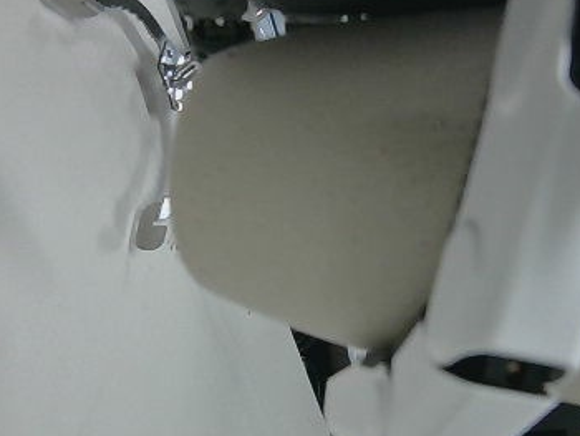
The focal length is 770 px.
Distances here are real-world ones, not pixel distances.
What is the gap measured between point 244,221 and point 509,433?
0.158ft

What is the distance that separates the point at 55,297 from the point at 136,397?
0.327 feet

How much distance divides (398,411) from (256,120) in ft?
0.154

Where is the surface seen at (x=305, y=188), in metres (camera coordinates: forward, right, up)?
(0.110, 0.002, 0.004)

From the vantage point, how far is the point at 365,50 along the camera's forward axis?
0.365ft

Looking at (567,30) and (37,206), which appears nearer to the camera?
(567,30)

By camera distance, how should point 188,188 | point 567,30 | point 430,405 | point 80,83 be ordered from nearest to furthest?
point 567,30 < point 430,405 < point 188,188 < point 80,83

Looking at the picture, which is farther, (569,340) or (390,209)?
(390,209)

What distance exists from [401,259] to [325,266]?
0.040ft

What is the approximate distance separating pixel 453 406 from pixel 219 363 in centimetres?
52.1

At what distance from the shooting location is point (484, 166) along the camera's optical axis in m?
0.083

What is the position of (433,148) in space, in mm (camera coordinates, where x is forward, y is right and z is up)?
(101, 19, 9)

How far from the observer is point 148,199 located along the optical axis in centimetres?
51.6

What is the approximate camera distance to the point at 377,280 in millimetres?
108

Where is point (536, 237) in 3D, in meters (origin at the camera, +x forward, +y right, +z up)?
(0.079, 0.026, -0.002)

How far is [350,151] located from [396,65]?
0.014m

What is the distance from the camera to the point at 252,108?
0.116 m

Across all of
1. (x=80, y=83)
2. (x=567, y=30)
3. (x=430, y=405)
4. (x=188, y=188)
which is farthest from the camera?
(x=80, y=83)

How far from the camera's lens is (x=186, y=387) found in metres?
0.541

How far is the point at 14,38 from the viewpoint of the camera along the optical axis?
40.0 cm

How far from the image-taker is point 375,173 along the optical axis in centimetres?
10.5

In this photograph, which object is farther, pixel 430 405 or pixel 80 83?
pixel 80 83

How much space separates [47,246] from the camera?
40.8cm
